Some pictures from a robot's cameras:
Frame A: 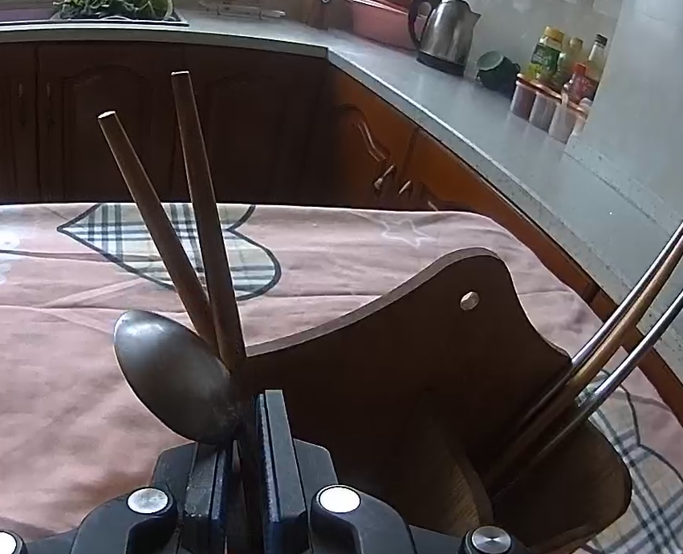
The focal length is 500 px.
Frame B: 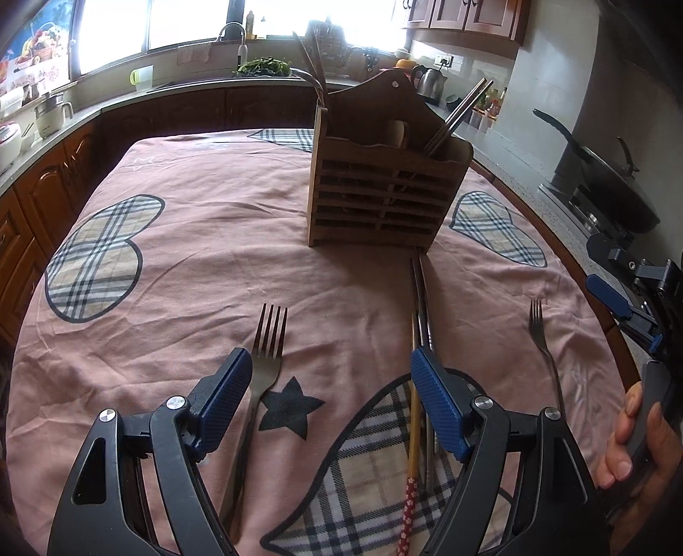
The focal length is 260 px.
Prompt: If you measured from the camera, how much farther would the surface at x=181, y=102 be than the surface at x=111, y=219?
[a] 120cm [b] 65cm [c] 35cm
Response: [b]

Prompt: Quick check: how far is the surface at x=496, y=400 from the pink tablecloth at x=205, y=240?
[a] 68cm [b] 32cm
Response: [b]

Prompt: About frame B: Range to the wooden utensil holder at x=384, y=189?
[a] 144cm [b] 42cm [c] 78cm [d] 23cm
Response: [d]

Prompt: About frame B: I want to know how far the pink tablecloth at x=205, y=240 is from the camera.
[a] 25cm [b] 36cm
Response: [a]

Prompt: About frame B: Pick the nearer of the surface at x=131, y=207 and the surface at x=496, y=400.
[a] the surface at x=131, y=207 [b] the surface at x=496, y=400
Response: [b]

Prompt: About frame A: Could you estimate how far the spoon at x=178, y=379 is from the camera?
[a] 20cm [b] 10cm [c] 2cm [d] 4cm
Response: [b]

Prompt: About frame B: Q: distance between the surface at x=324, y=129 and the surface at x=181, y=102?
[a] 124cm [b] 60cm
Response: [a]

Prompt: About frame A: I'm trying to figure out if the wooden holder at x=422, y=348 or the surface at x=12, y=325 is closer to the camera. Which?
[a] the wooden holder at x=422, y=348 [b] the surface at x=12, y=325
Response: [a]

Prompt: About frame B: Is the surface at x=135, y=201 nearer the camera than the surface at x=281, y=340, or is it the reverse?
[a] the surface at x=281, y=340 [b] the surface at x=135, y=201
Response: [a]

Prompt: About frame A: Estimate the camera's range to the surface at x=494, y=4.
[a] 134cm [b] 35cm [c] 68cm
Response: [a]

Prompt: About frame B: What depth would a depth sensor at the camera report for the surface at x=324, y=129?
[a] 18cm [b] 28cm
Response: [a]

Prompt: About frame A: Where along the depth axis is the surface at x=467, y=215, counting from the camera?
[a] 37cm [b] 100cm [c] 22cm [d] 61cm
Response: [d]

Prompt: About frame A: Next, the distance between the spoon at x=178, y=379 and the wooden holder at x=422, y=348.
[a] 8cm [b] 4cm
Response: [a]

